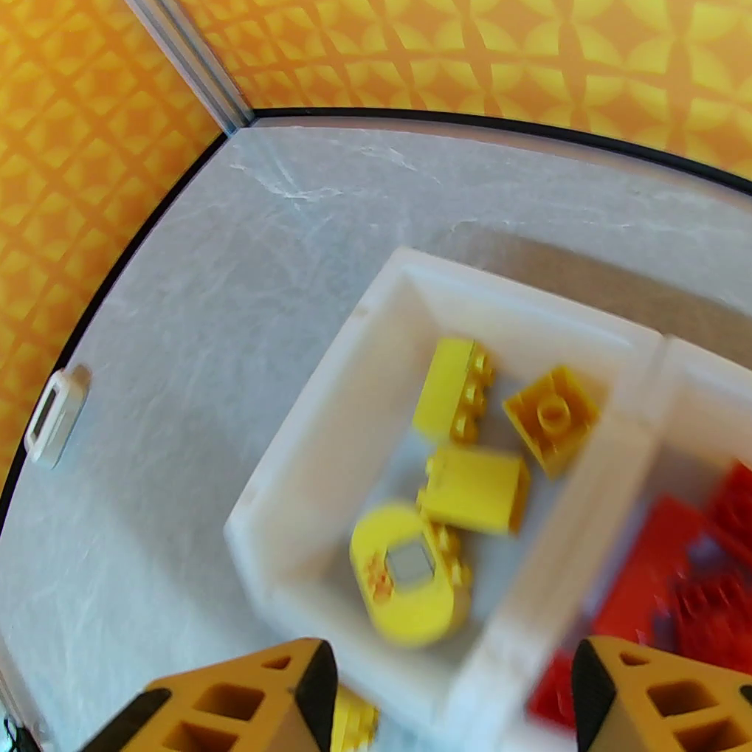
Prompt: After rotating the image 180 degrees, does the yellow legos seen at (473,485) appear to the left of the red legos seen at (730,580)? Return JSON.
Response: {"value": "no"}

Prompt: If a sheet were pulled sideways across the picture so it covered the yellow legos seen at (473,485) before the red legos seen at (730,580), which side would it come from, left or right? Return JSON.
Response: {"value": "left"}

